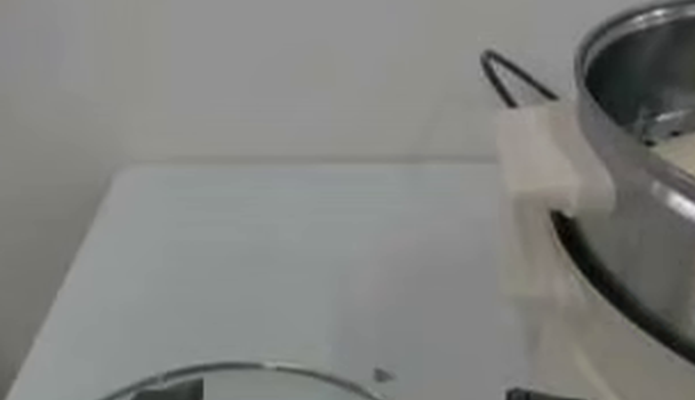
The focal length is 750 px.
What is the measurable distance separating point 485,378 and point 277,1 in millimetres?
353

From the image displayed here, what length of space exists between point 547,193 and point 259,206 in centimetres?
36.7

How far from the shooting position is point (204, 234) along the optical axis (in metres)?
0.618

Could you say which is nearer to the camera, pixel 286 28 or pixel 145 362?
pixel 145 362

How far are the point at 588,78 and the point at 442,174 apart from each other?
339 millimetres

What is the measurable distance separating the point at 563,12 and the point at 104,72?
40.4 centimetres

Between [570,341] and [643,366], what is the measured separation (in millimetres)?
61

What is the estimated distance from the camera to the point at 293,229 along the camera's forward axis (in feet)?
2.054

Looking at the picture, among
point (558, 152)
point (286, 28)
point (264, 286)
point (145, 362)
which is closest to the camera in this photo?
point (558, 152)

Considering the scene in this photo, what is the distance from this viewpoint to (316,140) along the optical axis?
2.322ft

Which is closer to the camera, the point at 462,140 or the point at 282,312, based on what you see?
the point at 282,312

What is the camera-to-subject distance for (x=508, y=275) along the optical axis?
376 millimetres

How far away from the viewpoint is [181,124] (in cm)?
69.6

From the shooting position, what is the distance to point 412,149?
0.715 meters

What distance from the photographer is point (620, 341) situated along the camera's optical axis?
0.332m

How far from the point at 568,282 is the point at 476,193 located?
325 millimetres

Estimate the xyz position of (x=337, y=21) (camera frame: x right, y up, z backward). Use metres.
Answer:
(-0.010, 0.152, -0.648)

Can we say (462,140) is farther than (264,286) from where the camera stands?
Yes

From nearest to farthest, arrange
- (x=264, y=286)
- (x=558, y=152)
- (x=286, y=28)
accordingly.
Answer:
(x=558, y=152), (x=264, y=286), (x=286, y=28)

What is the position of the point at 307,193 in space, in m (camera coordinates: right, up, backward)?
(-0.036, 0.006, -0.673)

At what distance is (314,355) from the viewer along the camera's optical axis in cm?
50.7

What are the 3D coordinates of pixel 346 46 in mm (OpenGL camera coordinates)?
(-2, 133, -660)

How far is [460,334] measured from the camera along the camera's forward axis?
1.718 feet
